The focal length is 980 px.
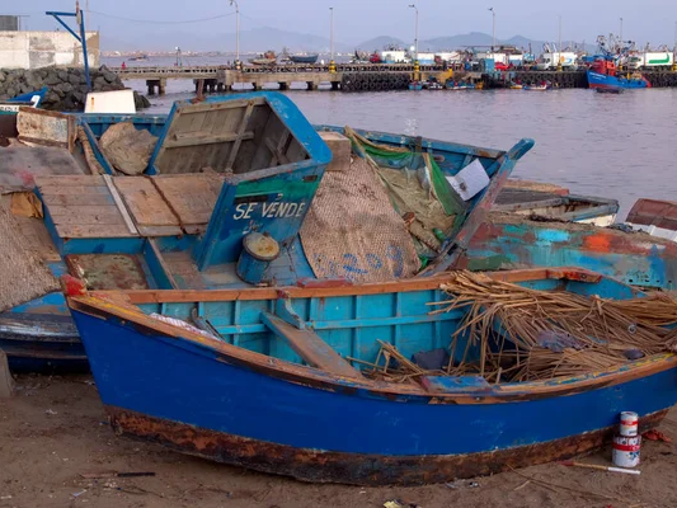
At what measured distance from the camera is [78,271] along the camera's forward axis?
7.83 metres

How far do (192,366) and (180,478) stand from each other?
2.75 feet

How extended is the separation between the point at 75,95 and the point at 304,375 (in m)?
32.9

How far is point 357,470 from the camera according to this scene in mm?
5909

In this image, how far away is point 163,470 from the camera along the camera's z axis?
6.06 metres

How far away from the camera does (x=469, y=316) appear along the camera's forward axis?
7.22 m

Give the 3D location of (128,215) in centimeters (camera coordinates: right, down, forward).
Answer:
(-179, -33, 836)

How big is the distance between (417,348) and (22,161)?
13.8 ft

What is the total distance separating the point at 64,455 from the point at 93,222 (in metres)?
2.48

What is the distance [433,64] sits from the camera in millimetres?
77396

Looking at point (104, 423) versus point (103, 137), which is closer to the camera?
point (104, 423)

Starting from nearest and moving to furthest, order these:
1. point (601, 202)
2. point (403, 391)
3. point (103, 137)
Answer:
point (403, 391) → point (103, 137) → point (601, 202)

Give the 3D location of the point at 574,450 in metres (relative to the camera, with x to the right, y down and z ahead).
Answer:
(1.58, 1.31, 6.51)

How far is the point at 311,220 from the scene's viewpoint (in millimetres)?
8934

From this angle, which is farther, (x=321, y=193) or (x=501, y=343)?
(x=321, y=193)

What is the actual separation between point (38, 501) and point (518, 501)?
2831 mm

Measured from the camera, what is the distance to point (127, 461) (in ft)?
20.2

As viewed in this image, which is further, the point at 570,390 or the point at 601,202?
the point at 601,202

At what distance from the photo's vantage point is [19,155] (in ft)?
30.1

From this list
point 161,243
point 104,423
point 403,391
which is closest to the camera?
point 403,391

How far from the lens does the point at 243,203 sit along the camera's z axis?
26.0 feet

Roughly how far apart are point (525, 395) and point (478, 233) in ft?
13.1

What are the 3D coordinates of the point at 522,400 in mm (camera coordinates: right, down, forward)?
(1131, 901, 5988)
